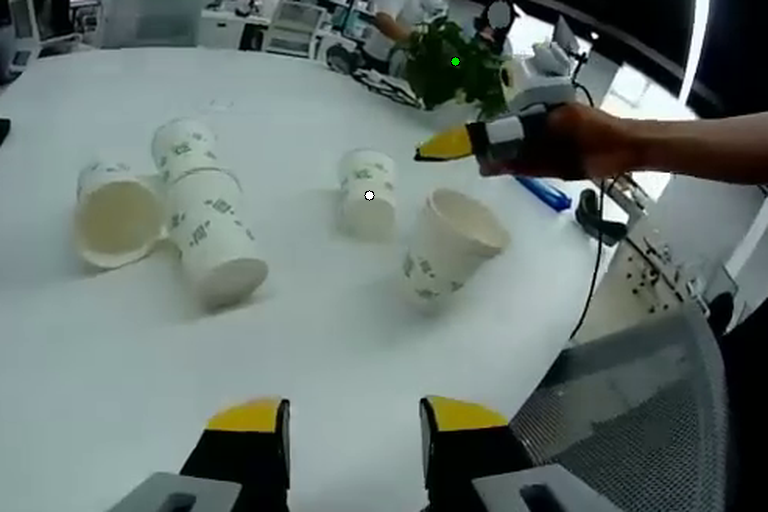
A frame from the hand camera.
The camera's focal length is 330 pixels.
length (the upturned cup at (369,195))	0.103 m
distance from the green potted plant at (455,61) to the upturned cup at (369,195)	0.572 m
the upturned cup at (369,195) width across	0.056 m
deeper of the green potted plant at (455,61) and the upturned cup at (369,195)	the green potted plant
